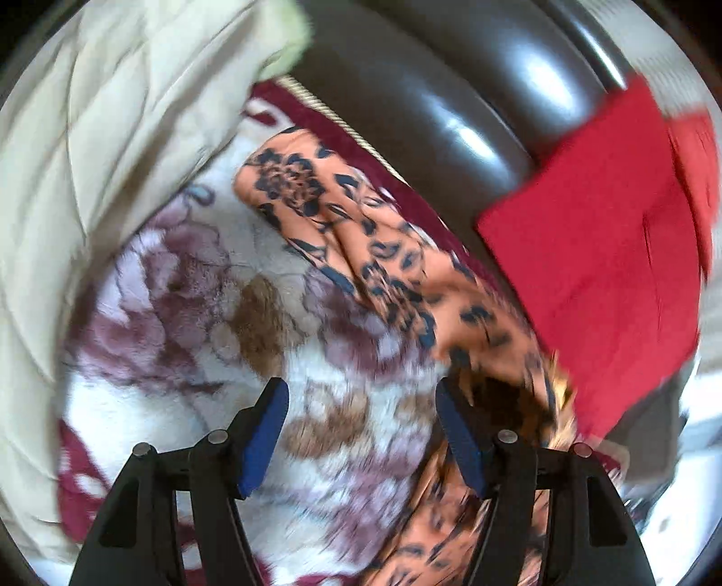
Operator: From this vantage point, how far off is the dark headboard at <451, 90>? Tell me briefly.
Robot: Measured from the camera, the dark headboard at <451, 90> is 252 millimeters away.
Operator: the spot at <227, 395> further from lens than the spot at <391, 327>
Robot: No
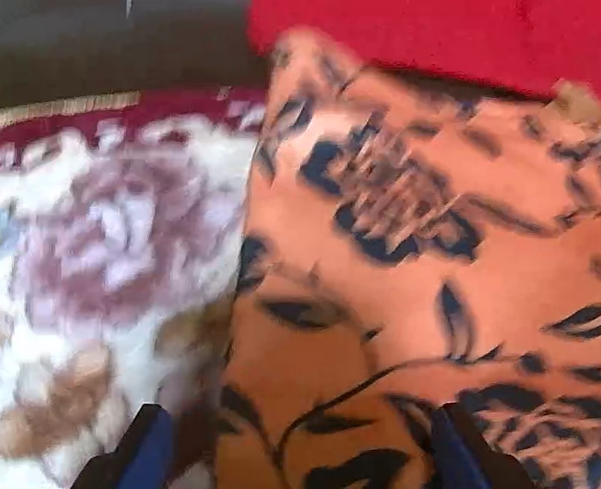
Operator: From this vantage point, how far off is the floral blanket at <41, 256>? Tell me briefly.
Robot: Measured from the camera, the floral blanket at <41, 256> is 225 millimeters away.
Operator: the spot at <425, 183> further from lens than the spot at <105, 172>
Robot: No
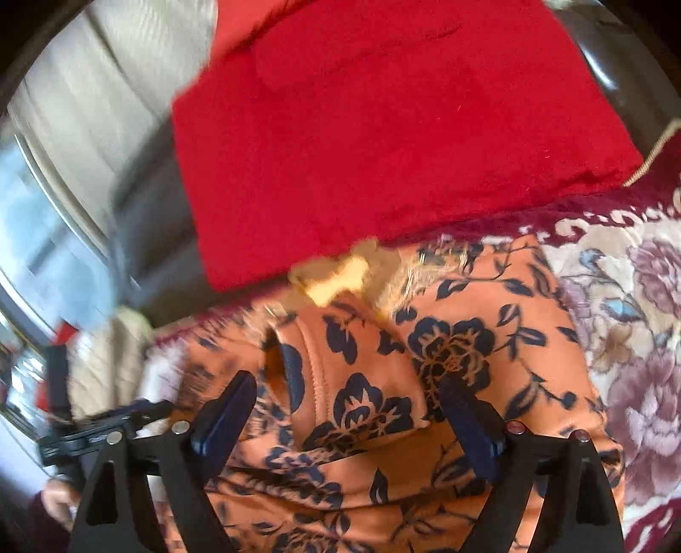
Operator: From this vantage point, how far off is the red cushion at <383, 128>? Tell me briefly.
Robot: Measured from the camera, the red cushion at <383, 128> is 314 millimeters away.
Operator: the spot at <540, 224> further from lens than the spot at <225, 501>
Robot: Yes
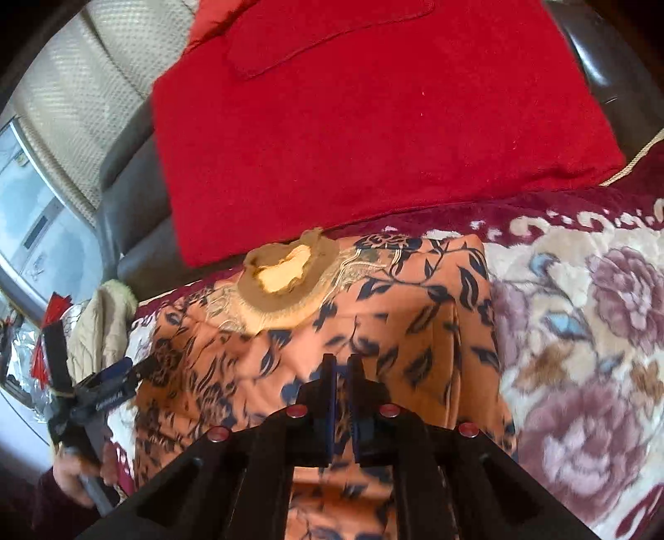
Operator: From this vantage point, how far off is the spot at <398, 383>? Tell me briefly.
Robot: Measured from the camera, the spot at <398, 383> is 148 millimeters away.
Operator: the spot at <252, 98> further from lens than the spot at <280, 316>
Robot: Yes
